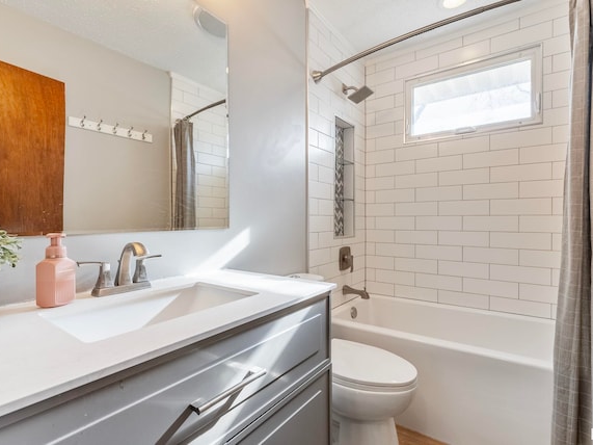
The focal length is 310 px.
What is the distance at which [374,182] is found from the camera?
2580mm

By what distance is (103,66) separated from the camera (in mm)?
1061

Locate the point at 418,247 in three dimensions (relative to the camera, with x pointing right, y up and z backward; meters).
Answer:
(0.94, -0.20, -2.38)

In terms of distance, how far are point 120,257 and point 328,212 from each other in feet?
4.63

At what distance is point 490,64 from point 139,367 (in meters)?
2.60

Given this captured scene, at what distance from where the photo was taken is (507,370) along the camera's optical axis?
1.44 m

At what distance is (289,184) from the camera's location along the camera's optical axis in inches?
71.0

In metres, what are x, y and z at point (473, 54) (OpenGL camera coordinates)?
(1.23, 1.17, -2.14)

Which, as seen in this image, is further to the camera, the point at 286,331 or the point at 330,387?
the point at 330,387

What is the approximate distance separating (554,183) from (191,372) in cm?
226

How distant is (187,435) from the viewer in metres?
0.63

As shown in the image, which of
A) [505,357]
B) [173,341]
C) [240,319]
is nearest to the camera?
[173,341]

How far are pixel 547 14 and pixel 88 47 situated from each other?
98.2 inches

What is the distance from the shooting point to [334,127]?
2.27 metres

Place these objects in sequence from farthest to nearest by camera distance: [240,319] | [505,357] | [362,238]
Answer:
1. [362,238]
2. [505,357]
3. [240,319]

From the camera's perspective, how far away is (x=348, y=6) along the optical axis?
76.8 inches

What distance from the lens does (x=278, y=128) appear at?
1719 mm

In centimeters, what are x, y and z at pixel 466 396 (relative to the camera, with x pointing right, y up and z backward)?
(86, -87, -155)

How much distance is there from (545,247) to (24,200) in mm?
2546

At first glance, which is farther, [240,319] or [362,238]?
[362,238]

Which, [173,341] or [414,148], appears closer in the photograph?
[173,341]

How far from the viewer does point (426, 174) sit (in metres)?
2.33

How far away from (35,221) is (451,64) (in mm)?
2540
